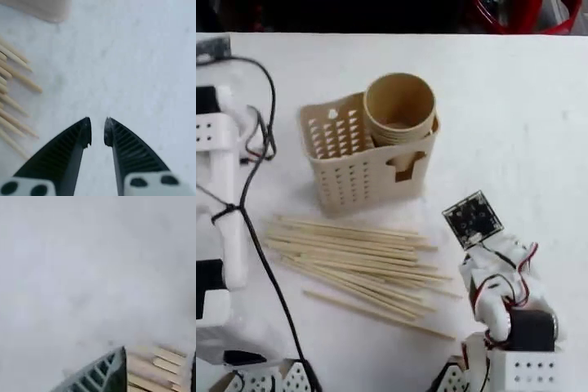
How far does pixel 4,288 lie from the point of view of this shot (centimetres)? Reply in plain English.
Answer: It's about 23.4 centimeters away.
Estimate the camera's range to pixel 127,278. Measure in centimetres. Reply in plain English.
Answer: Its depth is about 22.6 centimeters.
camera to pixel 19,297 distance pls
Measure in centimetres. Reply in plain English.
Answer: Roughly 23.5 centimeters.
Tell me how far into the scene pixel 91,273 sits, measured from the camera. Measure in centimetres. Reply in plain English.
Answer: About 22.7 centimeters.
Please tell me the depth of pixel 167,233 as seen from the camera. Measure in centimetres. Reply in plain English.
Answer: Close to 21.7 centimeters.
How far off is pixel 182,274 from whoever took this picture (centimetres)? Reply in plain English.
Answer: Pixel 182,274 sits about 22.3 centimeters away.
